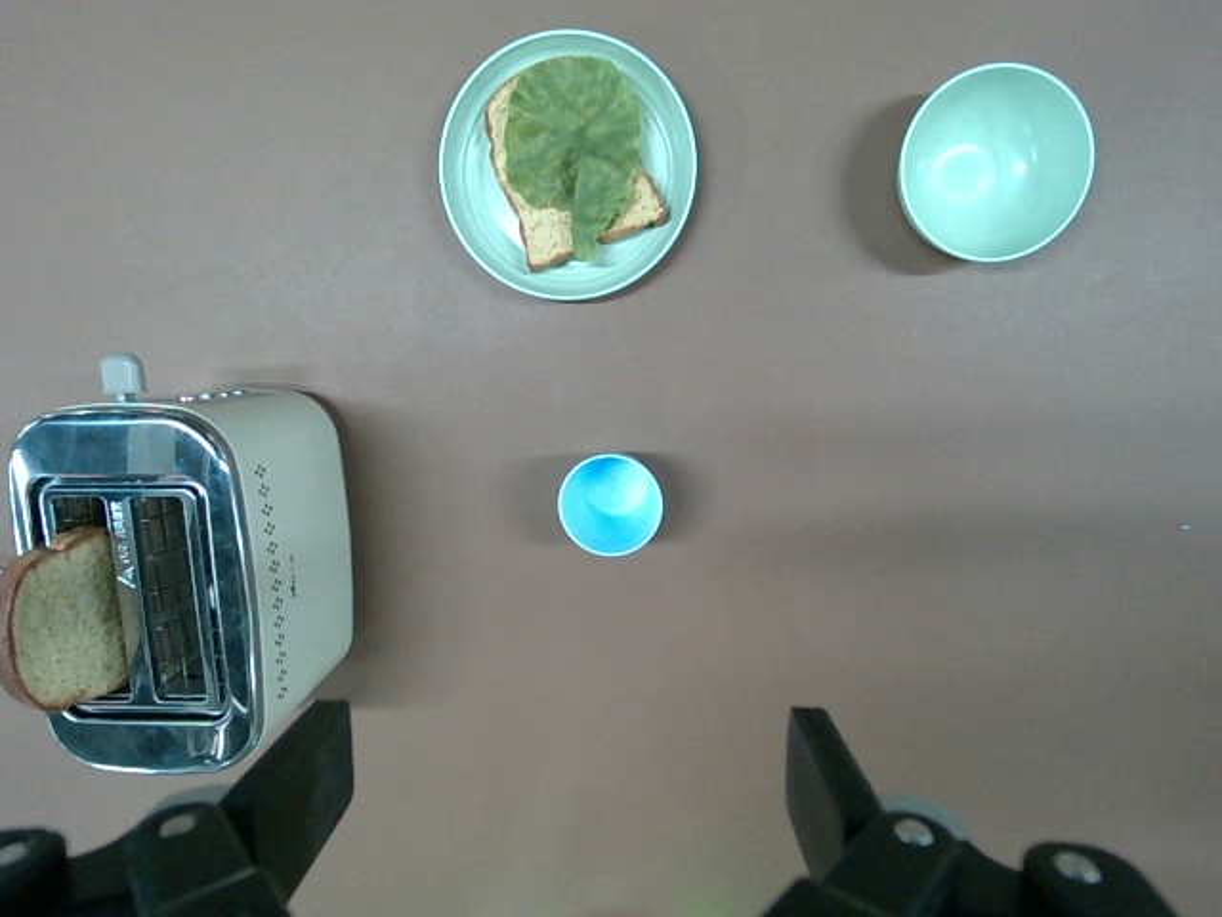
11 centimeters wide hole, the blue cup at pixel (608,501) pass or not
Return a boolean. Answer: true
